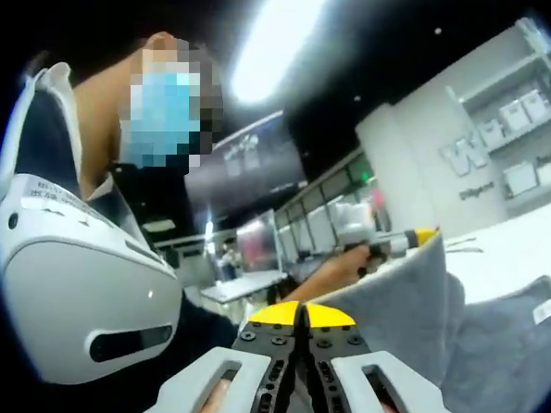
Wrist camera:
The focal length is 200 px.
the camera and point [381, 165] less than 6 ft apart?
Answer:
No.
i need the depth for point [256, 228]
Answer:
Approximately 2.7 ft.
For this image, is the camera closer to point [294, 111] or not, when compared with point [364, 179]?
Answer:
Yes.
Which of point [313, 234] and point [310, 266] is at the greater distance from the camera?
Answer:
Point [313, 234].
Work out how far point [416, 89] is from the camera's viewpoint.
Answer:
Approximately 6.4 ft.
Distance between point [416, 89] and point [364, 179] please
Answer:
Approximately 6.9 ft.
